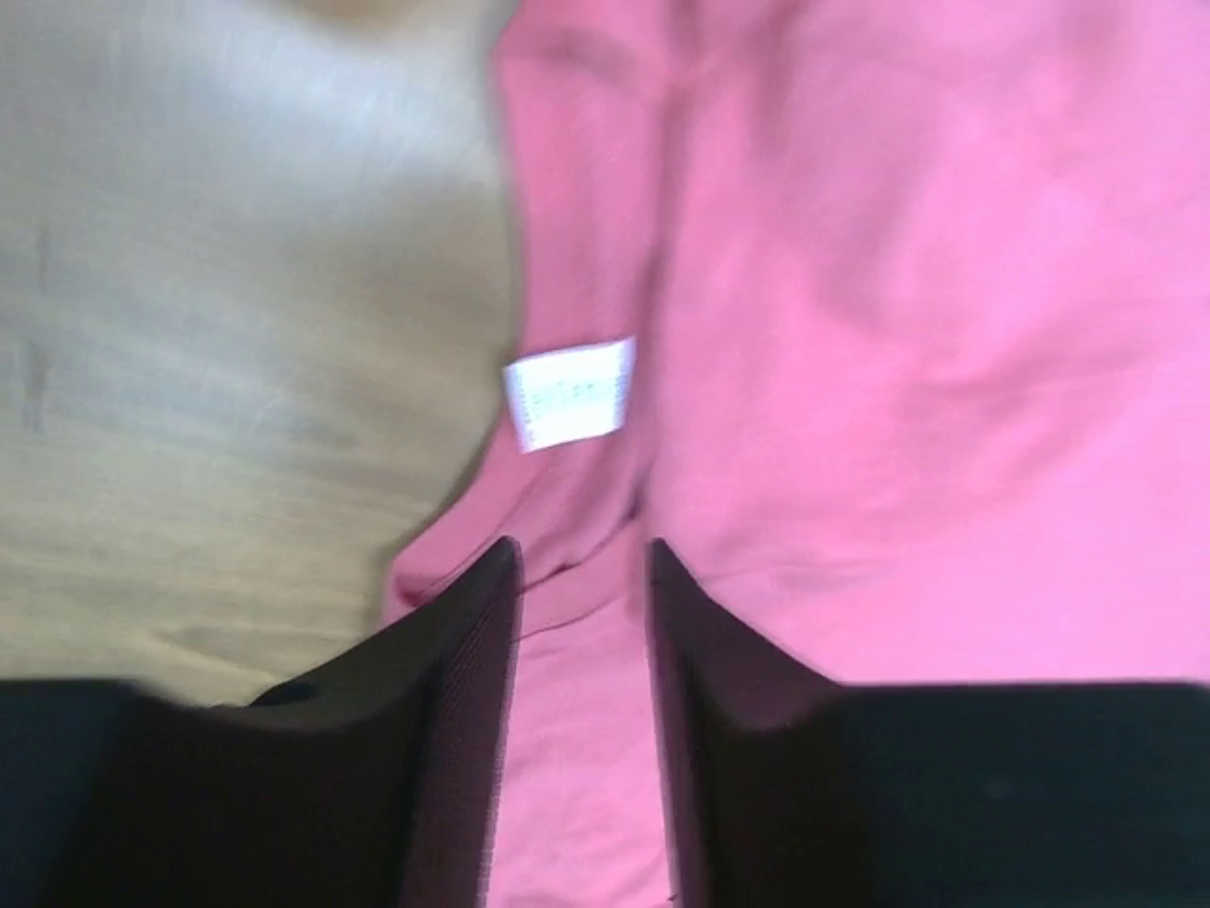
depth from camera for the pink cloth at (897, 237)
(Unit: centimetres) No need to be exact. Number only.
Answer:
21
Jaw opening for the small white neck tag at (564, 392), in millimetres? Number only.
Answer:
35
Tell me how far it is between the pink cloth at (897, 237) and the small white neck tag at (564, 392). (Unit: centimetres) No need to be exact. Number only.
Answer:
11
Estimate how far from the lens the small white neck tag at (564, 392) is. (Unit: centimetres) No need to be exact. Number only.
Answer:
21
